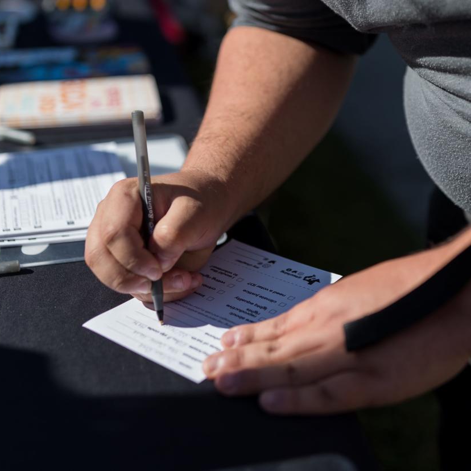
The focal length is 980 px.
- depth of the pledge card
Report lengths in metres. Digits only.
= 0.606
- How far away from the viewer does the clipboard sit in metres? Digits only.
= 0.658
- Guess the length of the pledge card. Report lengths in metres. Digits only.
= 0.140
